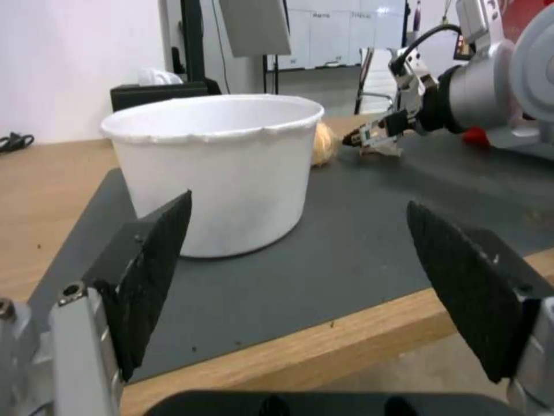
How far does the camera sit from the surface at (434,189) in centimeters?
=> about 38.3 centimetres
Looking at this photo, what's the depth of the surface at (249,73) in centimeters?
=> about 284.7 centimetres
how far away is the surface at (243,382) from the surface at (249,73)
I need it in centimeters.
=> about 291.1 centimetres
Checking: how far is the surface at (502,290) from my camera right now in centimeters?
=> about 7.7 centimetres
Could you estimate how far the surface at (210,37) is from the camera in centimeters?
=> about 265.5 centimetres
how far away is the surface at (445,202) from the surface at (434,189)
I need it in centimeters.
=> about 3.4 centimetres
